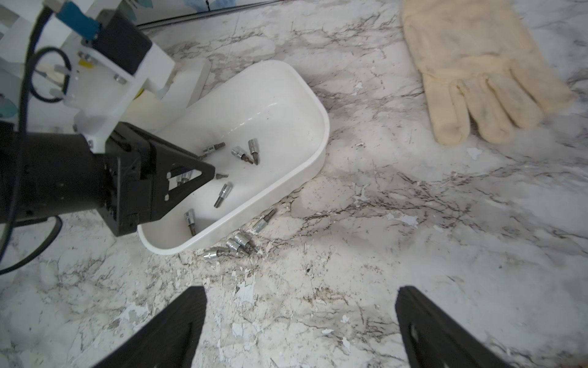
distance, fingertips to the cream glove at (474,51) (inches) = 13.9
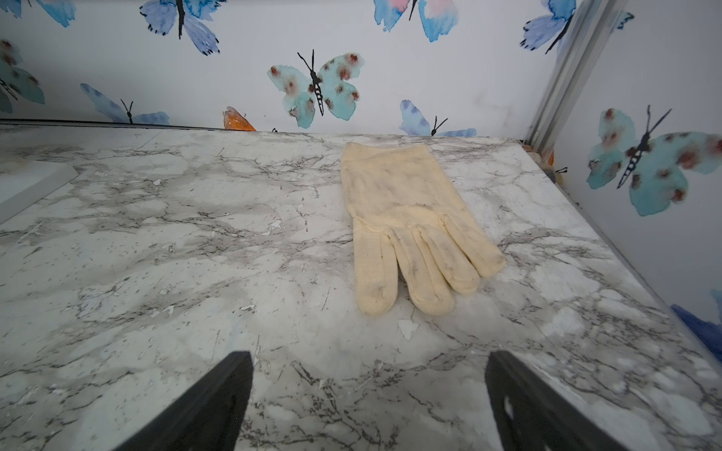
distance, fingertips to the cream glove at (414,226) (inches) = 6.9
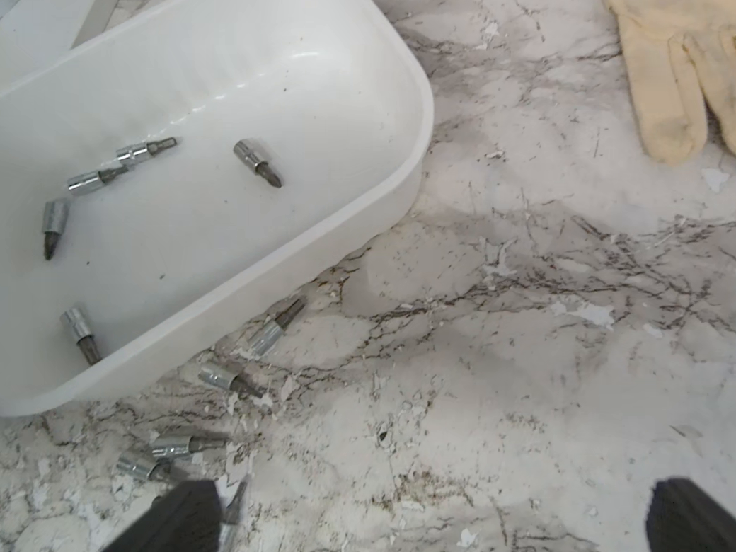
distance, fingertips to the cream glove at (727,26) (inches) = 13.0
